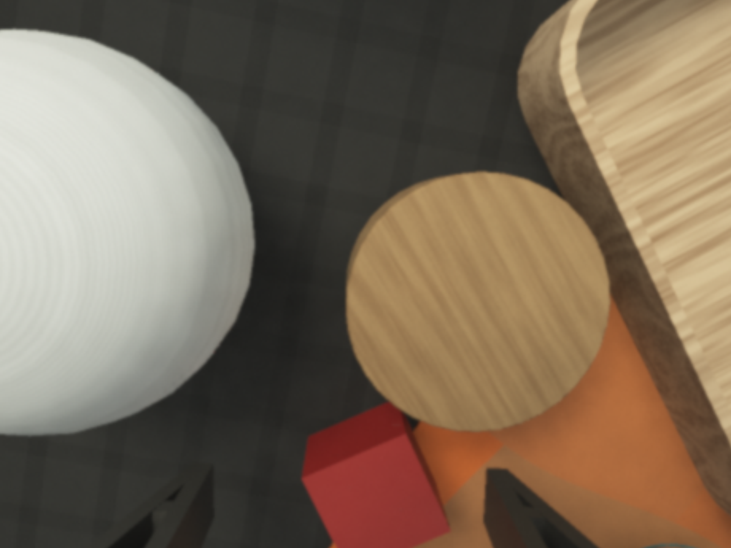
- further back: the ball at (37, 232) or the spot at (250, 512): The spot at (250, 512).
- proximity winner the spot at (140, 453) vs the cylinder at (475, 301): The cylinder at (475, 301).
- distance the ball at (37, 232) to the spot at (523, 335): 8.9 cm.
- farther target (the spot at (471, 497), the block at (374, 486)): The spot at (471, 497).
